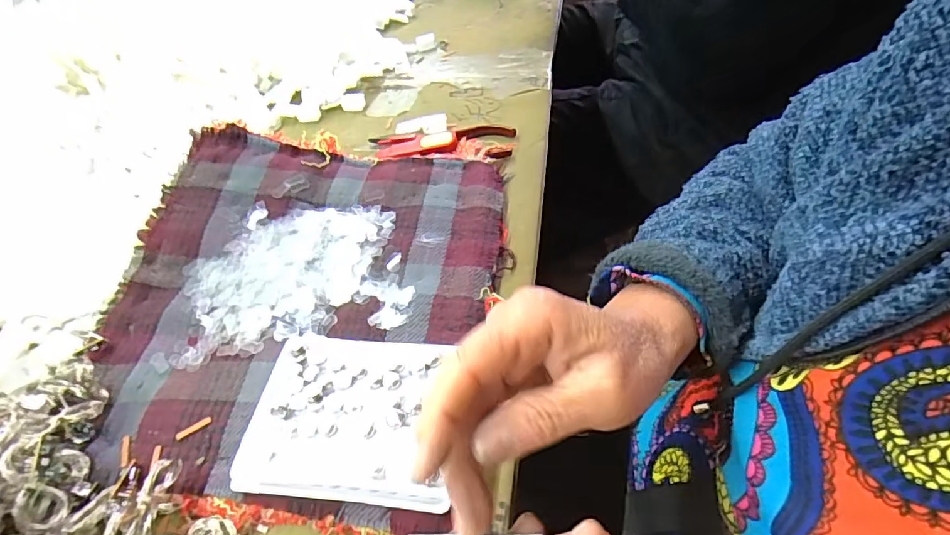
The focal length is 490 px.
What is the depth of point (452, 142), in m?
0.497
